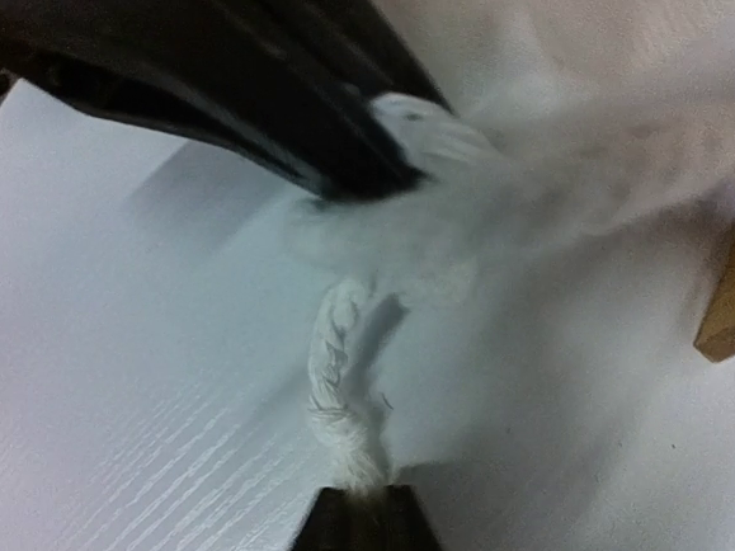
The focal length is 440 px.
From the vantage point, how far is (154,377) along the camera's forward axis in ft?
0.374

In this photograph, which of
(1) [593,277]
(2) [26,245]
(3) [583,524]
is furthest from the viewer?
(2) [26,245]

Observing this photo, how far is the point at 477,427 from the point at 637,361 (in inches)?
1.91

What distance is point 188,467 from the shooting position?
0.103m

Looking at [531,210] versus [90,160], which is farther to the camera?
[90,160]

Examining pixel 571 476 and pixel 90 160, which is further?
pixel 90 160

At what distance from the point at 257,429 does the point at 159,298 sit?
0.052m

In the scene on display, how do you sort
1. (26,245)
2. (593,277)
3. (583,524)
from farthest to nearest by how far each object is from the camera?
(26,245)
(593,277)
(583,524)

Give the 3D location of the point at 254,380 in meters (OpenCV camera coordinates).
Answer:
(-0.030, 0.028, 0.111)

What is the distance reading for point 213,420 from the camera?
10.7 centimetres

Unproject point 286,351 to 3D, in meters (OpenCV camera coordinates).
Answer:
(-0.022, 0.020, 0.114)

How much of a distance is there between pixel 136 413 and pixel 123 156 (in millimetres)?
103

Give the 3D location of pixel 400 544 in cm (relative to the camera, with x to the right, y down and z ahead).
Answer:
(0.6, 4.8, 6.8)

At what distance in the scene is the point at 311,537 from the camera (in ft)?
0.230

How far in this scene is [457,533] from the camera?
0.296 feet

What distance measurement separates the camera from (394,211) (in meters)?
0.116

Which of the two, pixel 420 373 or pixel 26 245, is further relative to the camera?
pixel 26 245

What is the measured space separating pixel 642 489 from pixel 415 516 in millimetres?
63

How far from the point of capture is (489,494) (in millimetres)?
93

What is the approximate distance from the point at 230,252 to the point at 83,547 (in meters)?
0.104

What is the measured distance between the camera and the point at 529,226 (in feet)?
0.386

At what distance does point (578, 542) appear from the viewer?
3.34 inches

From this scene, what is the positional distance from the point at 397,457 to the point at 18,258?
16.5 cm
